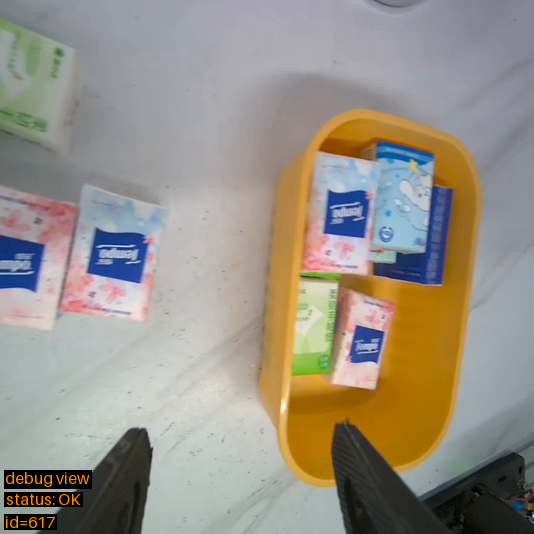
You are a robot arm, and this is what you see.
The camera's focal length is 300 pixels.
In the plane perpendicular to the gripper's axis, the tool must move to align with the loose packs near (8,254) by 12.0 centimeters left and 2.0 centimeters up.
